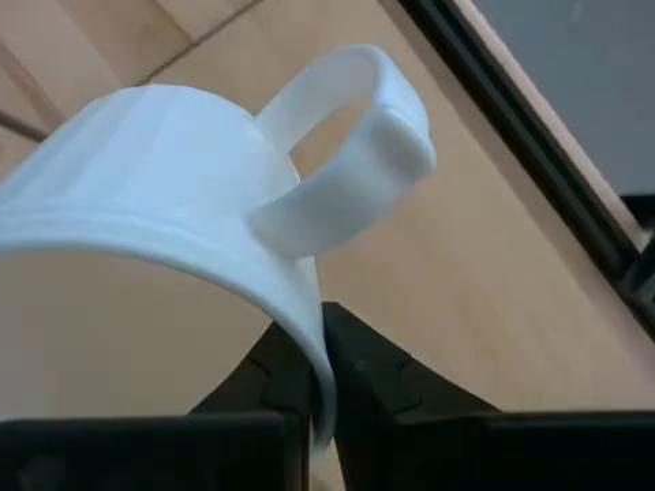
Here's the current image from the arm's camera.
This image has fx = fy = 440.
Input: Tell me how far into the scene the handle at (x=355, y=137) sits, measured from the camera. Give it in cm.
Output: 7.4 cm
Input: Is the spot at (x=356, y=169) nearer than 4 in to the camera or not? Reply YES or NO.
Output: YES
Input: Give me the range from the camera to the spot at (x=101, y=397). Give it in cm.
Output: 11.7 cm
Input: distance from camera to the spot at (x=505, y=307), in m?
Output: 0.280 m
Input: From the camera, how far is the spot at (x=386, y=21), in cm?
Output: 26.5 cm
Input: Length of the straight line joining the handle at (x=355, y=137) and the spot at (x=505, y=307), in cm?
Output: 23.6 cm
